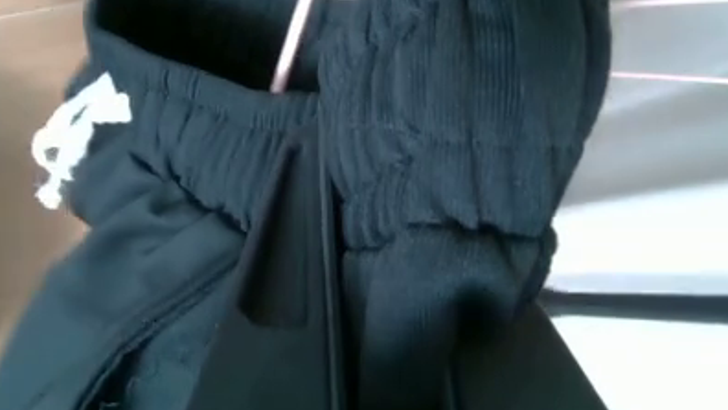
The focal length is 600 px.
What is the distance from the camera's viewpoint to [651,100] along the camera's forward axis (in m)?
0.680

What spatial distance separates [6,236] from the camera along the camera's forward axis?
1035 millimetres

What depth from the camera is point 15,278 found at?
40.92 inches

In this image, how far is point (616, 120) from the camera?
2.401 feet

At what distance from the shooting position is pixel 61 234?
3.567 feet

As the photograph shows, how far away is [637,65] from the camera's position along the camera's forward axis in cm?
68.3
